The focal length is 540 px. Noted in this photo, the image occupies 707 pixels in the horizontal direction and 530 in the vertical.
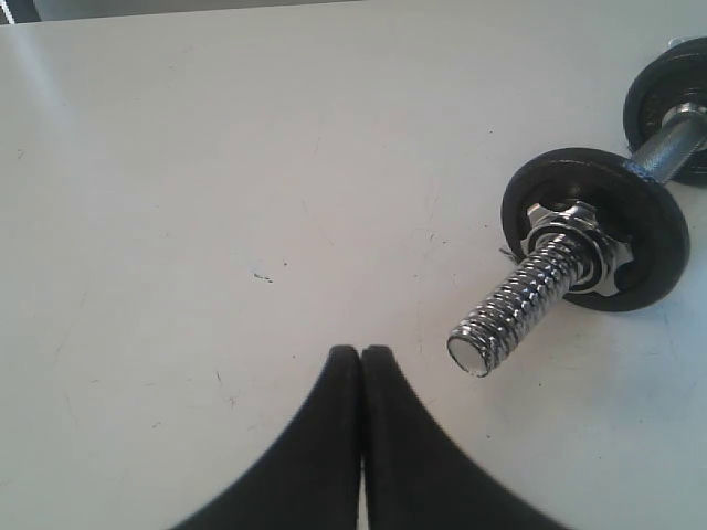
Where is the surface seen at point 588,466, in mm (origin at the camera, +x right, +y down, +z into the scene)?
(94, 90, 219)

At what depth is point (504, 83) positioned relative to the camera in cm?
49.0

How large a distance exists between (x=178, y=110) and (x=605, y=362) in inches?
14.91

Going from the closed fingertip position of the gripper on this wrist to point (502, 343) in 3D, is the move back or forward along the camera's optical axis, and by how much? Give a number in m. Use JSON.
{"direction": "forward", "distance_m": 0.093}

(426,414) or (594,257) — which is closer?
(426,414)

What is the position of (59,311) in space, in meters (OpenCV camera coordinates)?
(-0.155, 0.038, 0.292)

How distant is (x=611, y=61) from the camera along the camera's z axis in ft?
1.698

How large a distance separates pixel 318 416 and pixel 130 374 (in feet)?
0.664

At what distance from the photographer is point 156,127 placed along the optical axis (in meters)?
0.446

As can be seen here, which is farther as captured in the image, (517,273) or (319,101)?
(319,101)

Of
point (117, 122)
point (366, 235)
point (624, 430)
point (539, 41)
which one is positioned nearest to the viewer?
point (624, 430)

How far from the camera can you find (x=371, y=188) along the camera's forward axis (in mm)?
372

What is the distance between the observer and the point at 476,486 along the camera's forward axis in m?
0.068

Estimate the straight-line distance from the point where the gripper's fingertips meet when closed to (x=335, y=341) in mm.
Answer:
153

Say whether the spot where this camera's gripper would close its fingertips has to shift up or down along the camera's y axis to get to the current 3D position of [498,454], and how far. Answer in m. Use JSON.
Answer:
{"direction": "down", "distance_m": 0.056}

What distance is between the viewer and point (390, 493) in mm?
66

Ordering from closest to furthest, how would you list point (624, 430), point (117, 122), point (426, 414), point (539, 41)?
point (426, 414) → point (624, 430) → point (117, 122) → point (539, 41)

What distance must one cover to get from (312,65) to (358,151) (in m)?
0.166

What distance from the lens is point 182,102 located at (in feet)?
1.571

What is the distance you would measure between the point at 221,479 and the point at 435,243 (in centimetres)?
17.6

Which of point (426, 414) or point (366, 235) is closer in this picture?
point (426, 414)

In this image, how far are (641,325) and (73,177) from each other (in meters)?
0.375

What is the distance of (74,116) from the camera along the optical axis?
46.4cm

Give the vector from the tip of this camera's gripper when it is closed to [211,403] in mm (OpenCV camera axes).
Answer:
(-64, 41, 125)

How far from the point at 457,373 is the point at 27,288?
0.238 meters

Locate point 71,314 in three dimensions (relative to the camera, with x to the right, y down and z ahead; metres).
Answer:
(-0.148, 0.039, 0.290)

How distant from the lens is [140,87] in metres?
0.503
